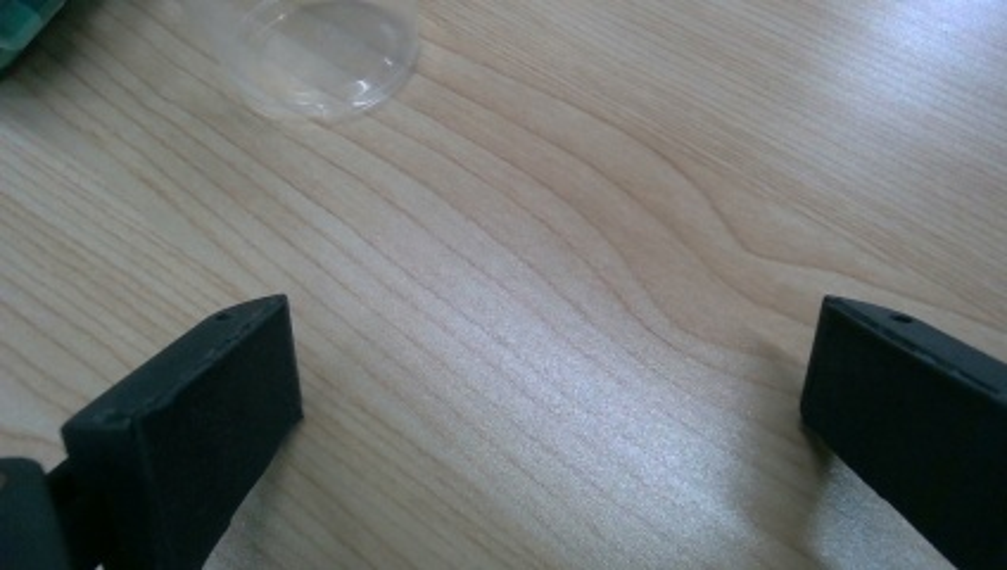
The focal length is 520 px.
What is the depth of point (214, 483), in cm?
6.4
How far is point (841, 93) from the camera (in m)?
0.132
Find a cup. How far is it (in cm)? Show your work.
Pixel: (317, 55)
Edge pixels: (219, 60), (414, 60)
Span in the image = 414 - 219 = 195 px
Real span ≈ 5.2 cm
Distance = focal length * real span / span in the image = 520 * 5.2 / 195 = 13.9 cm
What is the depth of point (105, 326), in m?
0.105
